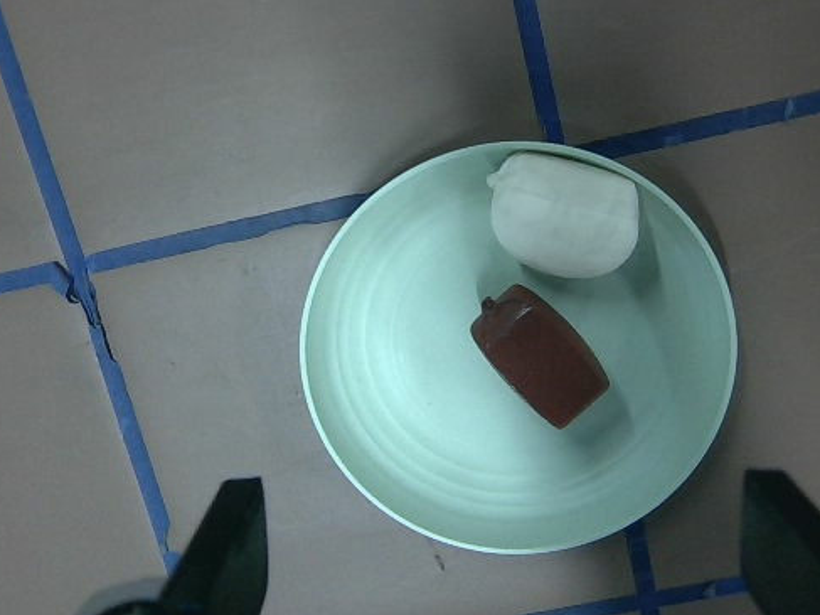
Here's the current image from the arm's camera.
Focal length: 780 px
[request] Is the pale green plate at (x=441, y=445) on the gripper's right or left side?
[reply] left
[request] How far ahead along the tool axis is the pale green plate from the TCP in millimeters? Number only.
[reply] 221
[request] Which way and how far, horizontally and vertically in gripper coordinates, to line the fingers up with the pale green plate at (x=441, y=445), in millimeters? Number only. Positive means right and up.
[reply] (-12, -82)
